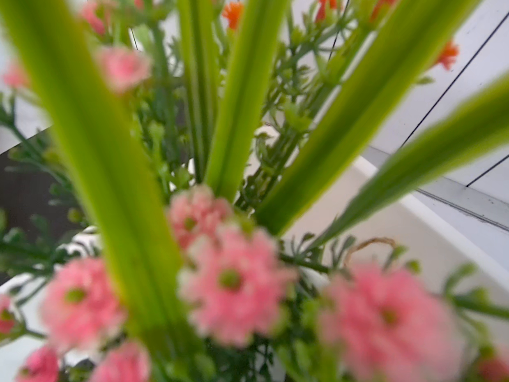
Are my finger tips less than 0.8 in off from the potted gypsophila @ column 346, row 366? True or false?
false
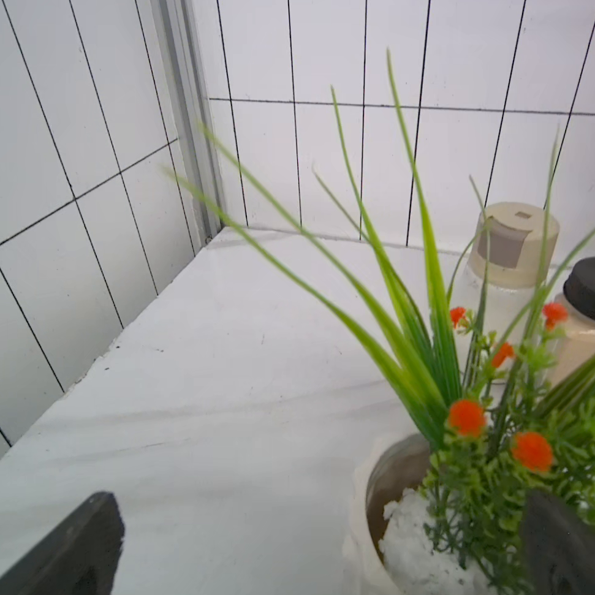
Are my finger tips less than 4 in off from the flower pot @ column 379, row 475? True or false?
true
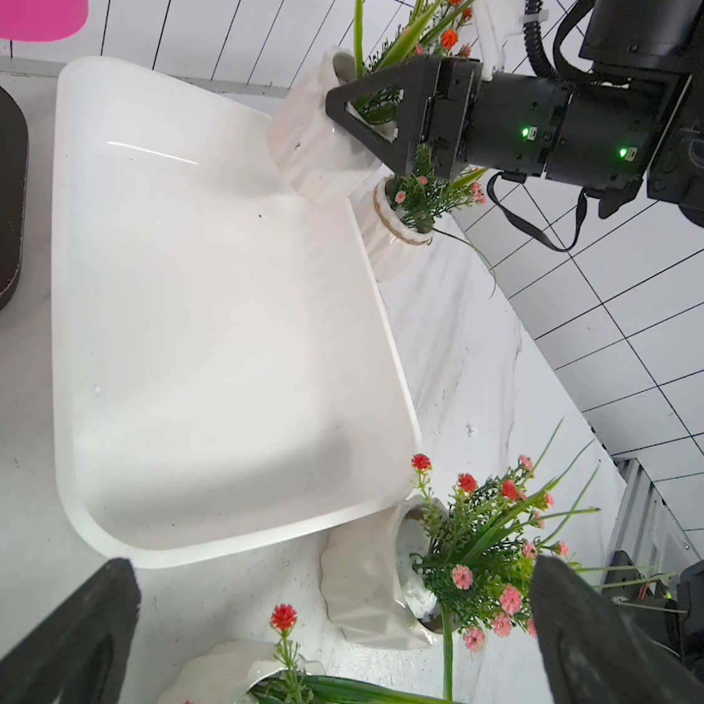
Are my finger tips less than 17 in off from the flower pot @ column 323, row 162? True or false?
true
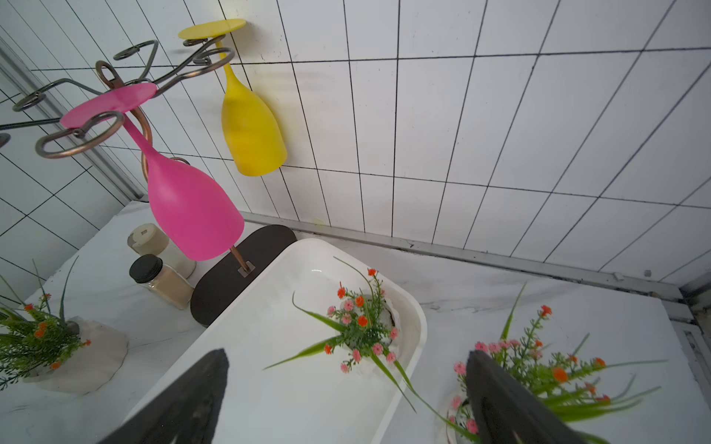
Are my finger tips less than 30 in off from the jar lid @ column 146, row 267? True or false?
true
